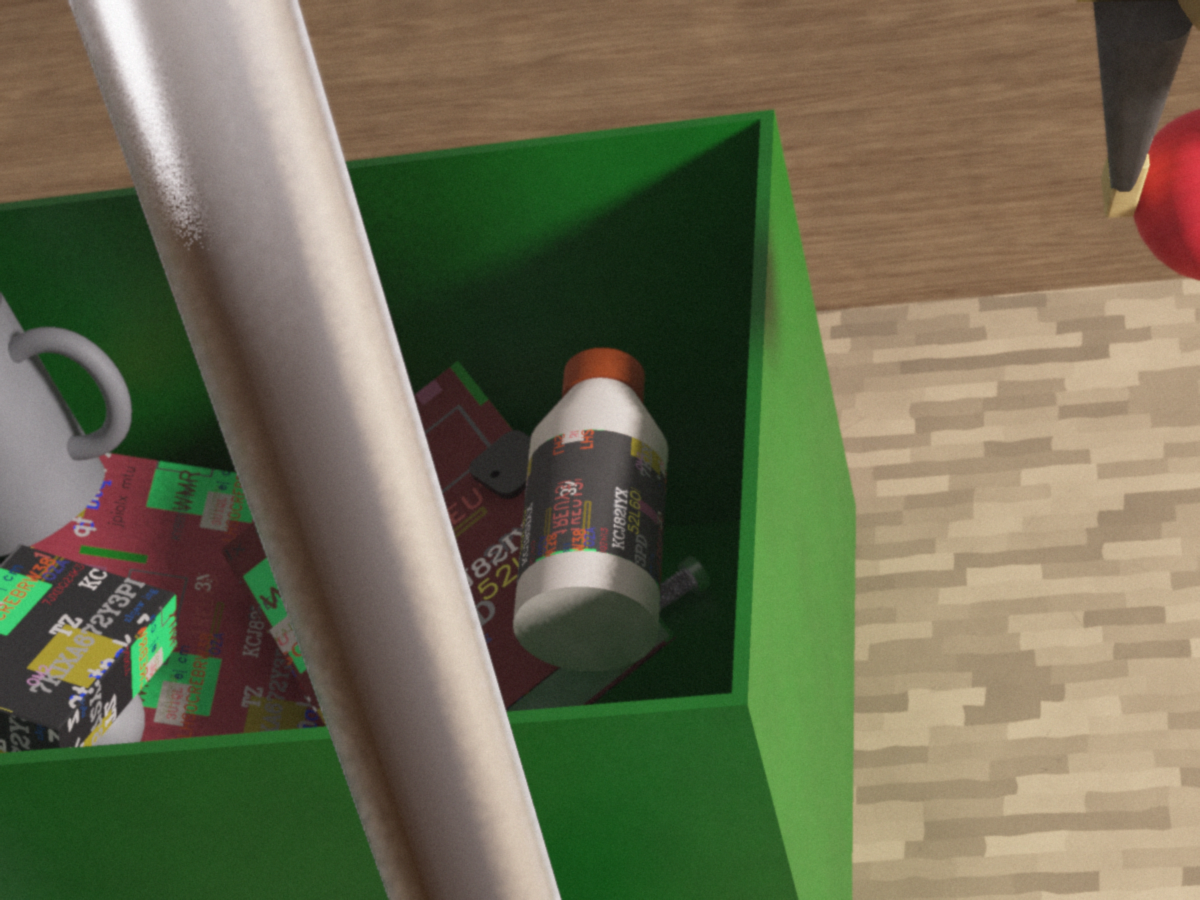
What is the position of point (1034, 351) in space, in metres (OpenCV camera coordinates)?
(0.197, -0.045, 1.294)

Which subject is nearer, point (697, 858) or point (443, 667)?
point (443, 667)

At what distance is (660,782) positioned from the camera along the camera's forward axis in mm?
915

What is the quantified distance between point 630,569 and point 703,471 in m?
0.255

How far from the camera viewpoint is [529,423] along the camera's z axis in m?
1.219

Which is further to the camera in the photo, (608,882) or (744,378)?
(744,378)

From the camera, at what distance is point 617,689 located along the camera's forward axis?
1.195 meters

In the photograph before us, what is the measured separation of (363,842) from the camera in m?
0.948

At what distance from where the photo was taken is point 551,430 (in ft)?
3.354

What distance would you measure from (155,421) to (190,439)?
0.057ft

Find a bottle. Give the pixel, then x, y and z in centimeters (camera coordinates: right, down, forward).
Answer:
[593, 521], at (-0.2, 2.5, 98.8)

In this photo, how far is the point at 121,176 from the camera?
2.609 meters

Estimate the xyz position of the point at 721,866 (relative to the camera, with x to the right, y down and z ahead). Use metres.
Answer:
(0.040, 0.138, 0.943)

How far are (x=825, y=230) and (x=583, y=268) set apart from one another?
47.80 inches

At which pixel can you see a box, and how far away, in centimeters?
[74,648], 105.0 centimeters

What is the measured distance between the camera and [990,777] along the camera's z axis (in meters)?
1.125

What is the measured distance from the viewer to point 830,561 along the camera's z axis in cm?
113.4

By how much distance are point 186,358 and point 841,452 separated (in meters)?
0.280

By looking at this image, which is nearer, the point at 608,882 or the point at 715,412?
the point at 608,882
